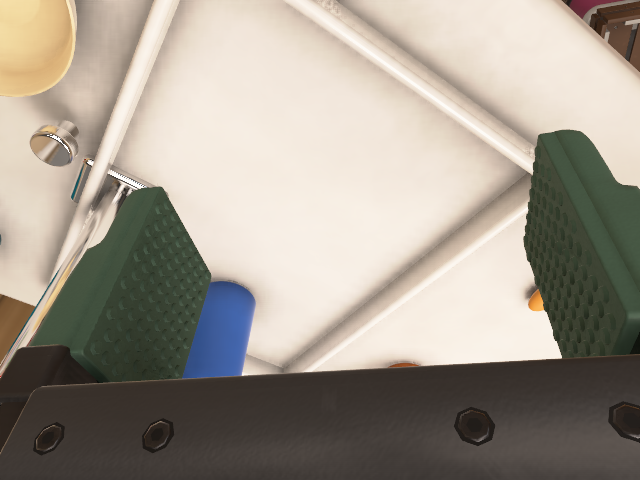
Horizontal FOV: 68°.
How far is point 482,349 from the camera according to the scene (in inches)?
26.02

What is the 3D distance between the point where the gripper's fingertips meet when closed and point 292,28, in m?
0.287

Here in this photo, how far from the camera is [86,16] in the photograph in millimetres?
372

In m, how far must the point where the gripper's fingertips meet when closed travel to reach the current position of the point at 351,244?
0.402

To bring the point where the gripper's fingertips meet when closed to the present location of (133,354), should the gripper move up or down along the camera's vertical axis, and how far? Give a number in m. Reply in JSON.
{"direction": "down", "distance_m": 0.032}

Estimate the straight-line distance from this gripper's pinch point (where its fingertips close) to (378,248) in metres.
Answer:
0.407

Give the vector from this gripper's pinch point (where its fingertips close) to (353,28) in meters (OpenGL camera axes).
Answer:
(0.016, 0.145, -0.206)

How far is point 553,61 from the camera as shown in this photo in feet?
1.222

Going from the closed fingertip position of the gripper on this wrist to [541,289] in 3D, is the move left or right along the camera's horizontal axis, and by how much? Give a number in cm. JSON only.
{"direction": "right", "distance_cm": 4.8}

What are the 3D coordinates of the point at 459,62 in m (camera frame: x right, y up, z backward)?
(0.112, 0.143, -0.378)

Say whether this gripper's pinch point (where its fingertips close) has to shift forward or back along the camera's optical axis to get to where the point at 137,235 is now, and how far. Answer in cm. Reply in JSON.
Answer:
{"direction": "back", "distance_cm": 1.8}

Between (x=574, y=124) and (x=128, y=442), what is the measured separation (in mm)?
443

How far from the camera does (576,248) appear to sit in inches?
3.53

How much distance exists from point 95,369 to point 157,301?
0.087 feet

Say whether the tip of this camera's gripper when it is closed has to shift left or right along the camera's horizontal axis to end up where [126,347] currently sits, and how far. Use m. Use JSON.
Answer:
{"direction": "left", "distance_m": 0.051}

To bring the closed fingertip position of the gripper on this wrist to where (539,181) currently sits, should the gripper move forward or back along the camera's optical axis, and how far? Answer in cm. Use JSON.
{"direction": "back", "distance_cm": 2.1}

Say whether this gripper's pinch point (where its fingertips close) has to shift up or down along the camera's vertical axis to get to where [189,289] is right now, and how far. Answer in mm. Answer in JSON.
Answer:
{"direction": "down", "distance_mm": 21}

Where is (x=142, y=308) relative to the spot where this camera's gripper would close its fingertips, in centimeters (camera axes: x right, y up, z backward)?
(-5.0, -2.3, 2.0)

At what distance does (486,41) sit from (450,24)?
0.032 meters

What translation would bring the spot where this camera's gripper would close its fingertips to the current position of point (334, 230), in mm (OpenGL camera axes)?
(8, 4, -387)
